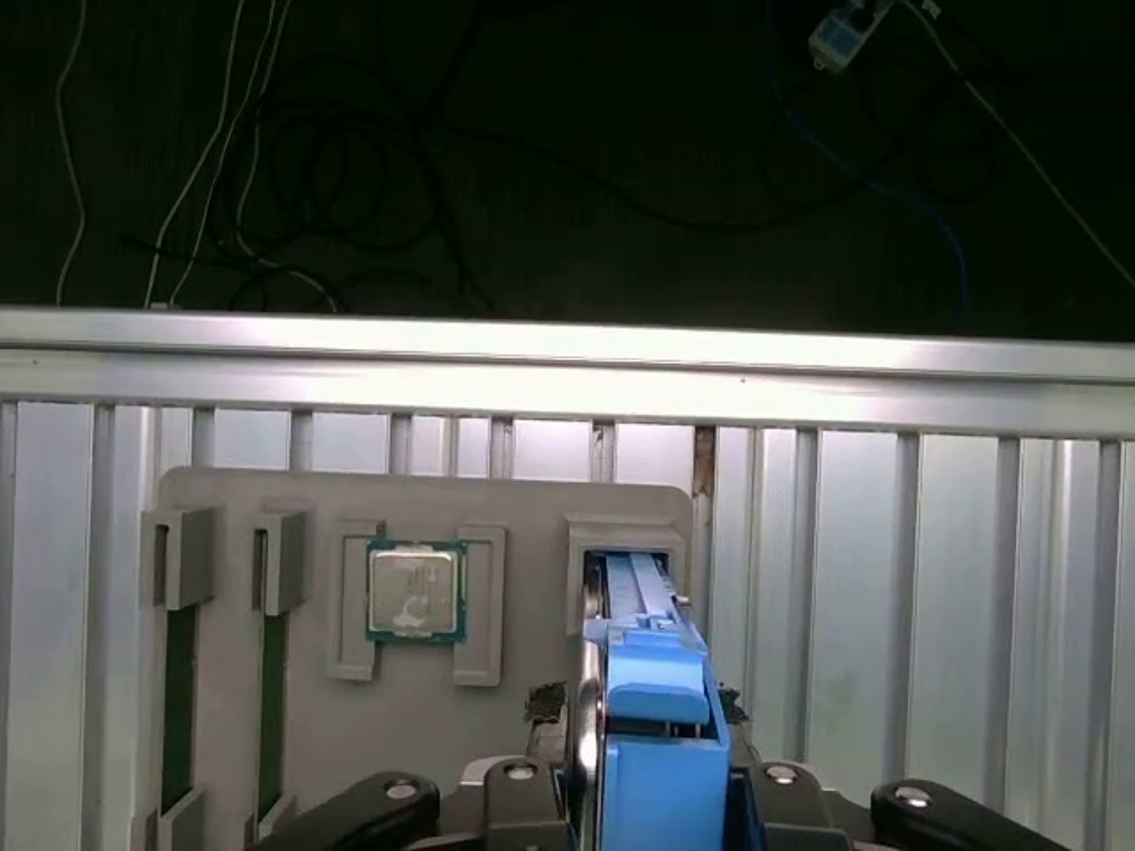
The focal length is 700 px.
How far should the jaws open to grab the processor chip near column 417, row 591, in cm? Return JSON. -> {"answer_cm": 3.5}
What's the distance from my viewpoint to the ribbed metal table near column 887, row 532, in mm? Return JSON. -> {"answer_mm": 274}
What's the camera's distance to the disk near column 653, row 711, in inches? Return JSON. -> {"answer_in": 4.7}
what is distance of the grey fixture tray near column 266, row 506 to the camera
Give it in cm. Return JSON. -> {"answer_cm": 26.5}
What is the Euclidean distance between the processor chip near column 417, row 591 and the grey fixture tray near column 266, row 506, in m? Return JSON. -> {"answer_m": 0.067}
